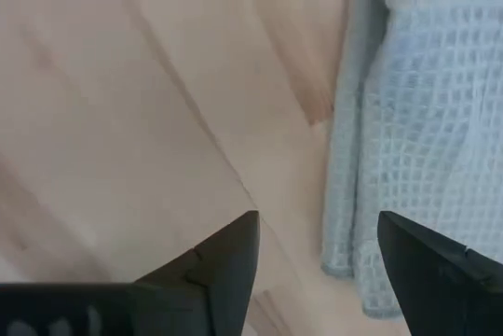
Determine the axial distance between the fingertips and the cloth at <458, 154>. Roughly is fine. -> The cloth at <458, 154> is 2 in ahead.
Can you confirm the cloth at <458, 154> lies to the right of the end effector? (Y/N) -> Y
